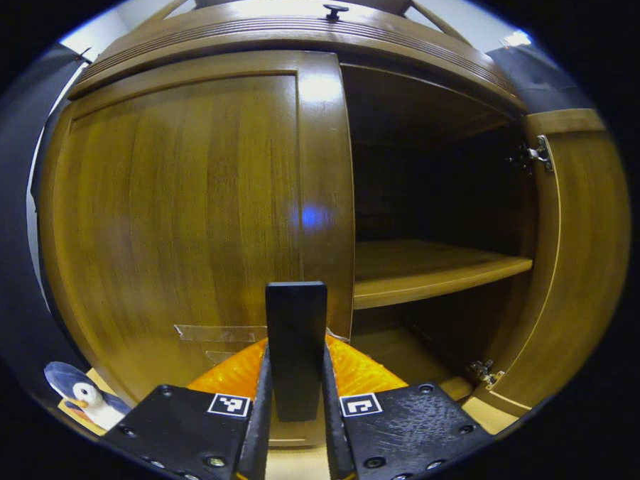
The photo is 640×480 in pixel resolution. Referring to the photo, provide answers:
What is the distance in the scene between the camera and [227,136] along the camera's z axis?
0.117 metres

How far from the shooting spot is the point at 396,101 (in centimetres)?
20.5

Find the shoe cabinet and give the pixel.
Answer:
[305,37]

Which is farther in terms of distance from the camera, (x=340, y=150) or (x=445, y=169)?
(x=445, y=169)

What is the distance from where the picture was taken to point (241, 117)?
0.116 meters

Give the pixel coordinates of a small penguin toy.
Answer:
(81,395)

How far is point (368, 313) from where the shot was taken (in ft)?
1.646

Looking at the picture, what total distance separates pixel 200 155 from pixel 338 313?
13.9 cm

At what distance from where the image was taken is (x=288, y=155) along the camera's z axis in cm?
12.5

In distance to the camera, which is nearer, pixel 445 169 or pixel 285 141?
pixel 285 141

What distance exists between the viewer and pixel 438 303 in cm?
39.8

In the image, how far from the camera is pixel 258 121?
11.9 centimetres

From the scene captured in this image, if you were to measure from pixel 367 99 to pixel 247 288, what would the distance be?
0.827ft

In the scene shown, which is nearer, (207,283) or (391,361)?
(207,283)

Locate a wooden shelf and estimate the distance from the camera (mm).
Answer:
[432,268], 198 mm

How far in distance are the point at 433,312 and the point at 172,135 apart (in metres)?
0.512

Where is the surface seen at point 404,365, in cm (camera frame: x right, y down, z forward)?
(17.3, 28.0, 36.4)

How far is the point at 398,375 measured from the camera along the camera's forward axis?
13.20 inches

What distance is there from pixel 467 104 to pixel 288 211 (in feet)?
0.822

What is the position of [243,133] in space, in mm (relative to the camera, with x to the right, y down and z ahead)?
(-45, -74, 119)
